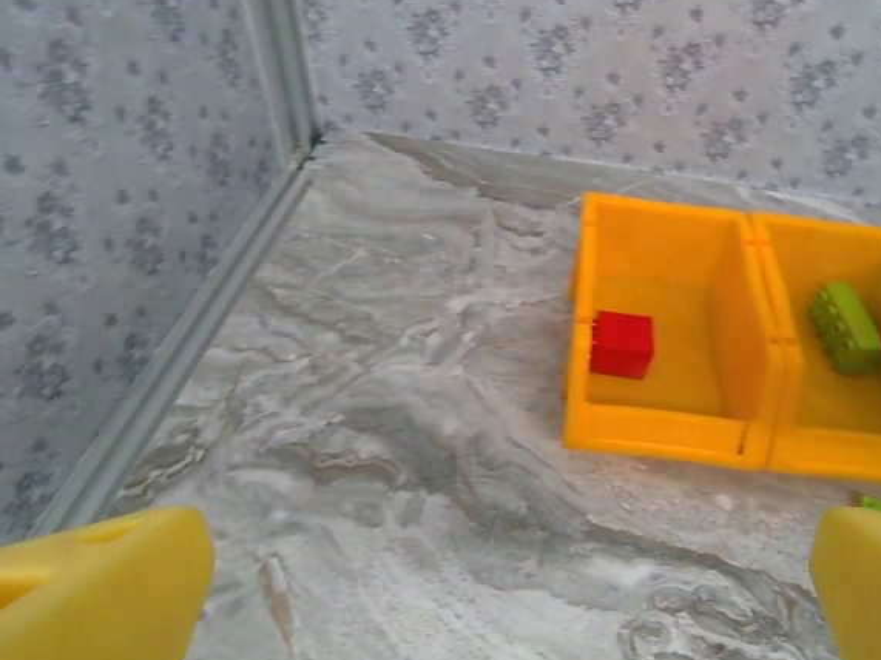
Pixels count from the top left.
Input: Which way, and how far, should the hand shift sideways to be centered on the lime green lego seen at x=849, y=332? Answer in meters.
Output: right by 0.241
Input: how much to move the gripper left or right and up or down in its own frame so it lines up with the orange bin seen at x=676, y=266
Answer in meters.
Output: right by 0.130 / down by 0.096
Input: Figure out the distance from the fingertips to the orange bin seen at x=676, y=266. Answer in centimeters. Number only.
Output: 40.4
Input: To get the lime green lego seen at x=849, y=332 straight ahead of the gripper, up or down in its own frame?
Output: down
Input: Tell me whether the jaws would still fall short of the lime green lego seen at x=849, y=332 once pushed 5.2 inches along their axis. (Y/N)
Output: Y
